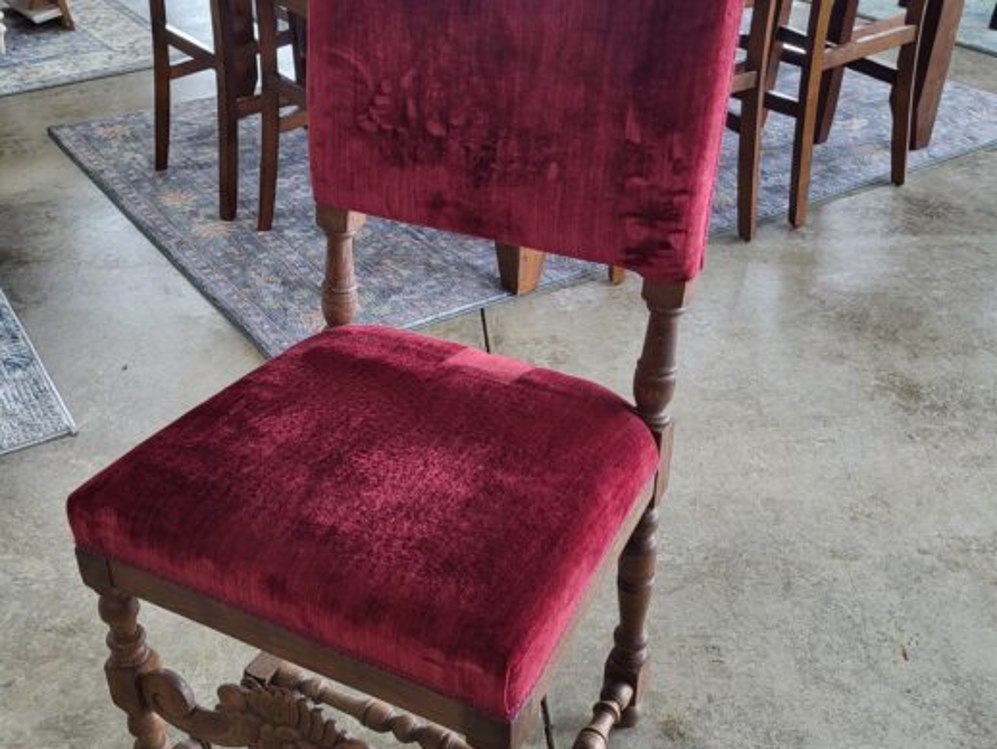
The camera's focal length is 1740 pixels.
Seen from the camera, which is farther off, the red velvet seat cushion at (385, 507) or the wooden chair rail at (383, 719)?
The wooden chair rail
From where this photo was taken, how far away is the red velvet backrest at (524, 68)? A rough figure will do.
Roughly 163 cm
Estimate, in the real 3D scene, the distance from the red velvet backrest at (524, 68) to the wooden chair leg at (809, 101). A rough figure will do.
Roughly 144 cm
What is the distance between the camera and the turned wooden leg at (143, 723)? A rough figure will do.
Roughly 176 cm
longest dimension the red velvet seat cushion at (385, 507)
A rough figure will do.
Roughly 49 cm
